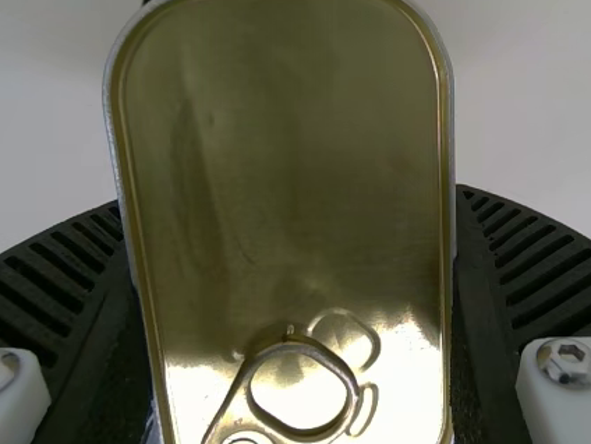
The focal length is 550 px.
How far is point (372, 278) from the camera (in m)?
0.092
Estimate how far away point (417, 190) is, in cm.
9.1
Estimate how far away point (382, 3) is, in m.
0.086
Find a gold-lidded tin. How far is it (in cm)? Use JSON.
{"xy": [279, 111], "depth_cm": 8.7}
